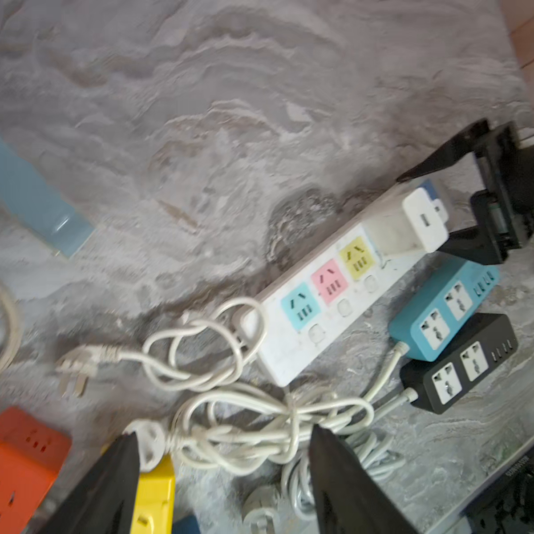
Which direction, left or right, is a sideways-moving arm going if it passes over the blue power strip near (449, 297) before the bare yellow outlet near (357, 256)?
Left.
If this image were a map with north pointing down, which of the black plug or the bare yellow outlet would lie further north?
The black plug.
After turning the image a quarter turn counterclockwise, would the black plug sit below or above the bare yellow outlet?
Above.
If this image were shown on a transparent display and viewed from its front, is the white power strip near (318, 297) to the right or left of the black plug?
Left.
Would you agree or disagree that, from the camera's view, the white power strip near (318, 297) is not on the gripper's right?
Disagree.
